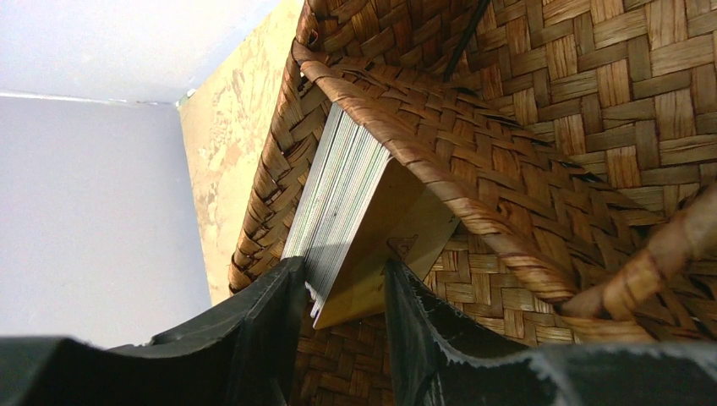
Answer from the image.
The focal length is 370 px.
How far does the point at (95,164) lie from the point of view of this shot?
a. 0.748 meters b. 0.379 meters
b. 0.379 meters
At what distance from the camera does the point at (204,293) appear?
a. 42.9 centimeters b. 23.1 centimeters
a. 42.9 centimeters
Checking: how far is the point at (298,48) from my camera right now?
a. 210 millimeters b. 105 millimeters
b. 105 millimeters
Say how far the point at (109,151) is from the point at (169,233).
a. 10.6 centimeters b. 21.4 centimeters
a. 10.6 centimeters
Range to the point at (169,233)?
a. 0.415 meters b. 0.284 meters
a. 0.415 meters
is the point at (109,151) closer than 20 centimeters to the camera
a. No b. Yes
a. No
